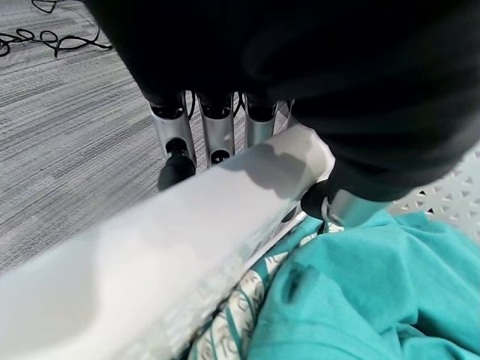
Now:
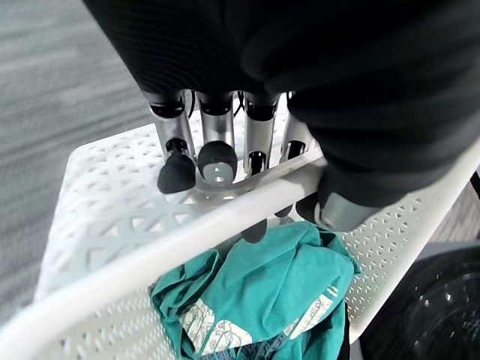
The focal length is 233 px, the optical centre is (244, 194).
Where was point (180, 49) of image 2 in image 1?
on the gripper
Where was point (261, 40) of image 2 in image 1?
on the gripper
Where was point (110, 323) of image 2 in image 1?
out of view
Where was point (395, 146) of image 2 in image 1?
on the gripper
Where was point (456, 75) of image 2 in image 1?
on the gripper
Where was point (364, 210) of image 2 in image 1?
on the gripper
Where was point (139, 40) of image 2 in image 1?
on the gripper
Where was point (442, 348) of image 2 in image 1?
out of view
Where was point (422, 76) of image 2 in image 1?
on the gripper
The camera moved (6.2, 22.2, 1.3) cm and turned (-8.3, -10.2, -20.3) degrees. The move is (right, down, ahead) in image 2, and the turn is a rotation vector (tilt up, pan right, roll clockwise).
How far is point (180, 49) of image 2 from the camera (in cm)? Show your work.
In image 1: it moves with the camera, so can't triangulate
Depth ≈ 6.2 cm
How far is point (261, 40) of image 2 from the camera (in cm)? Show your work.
In image 1: it moves with the camera, so can't triangulate
Depth ≈ 4.8 cm
